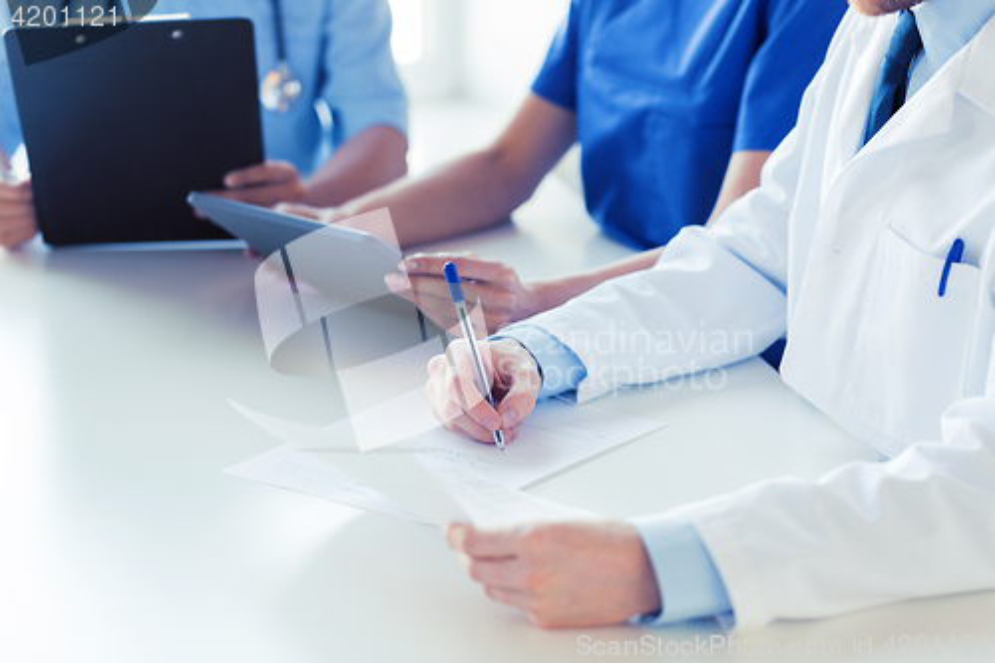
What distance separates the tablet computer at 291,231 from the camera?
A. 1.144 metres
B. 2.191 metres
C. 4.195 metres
A
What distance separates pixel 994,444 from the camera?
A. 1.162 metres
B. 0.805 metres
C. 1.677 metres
B
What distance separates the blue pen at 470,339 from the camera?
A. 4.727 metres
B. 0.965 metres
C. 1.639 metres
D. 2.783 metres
B
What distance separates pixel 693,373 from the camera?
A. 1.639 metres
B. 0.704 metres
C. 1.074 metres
C
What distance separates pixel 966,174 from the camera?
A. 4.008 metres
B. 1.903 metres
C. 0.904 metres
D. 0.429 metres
C
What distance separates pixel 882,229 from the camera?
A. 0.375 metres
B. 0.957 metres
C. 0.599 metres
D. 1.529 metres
B
